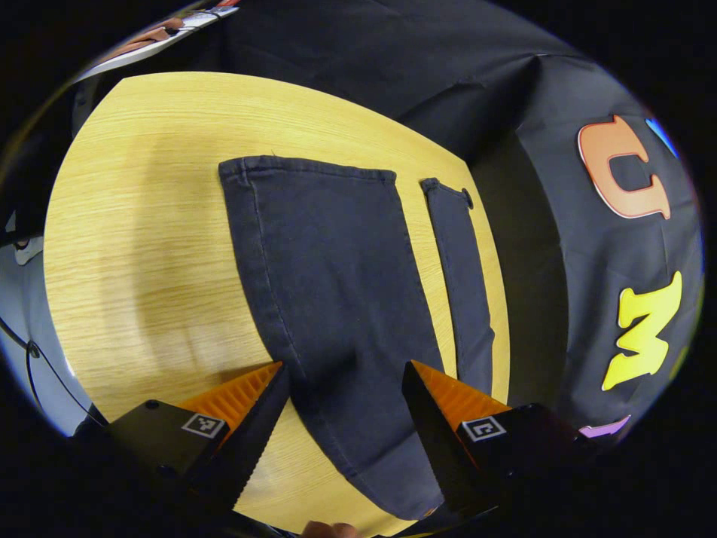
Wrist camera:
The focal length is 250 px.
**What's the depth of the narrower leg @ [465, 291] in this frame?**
33.6 centimeters

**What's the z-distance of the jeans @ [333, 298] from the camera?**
17.6 centimeters

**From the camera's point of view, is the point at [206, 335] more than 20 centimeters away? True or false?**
false

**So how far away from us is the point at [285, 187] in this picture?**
16.5 centimeters

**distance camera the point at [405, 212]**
27.3 centimeters

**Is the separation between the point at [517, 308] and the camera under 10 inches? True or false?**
false

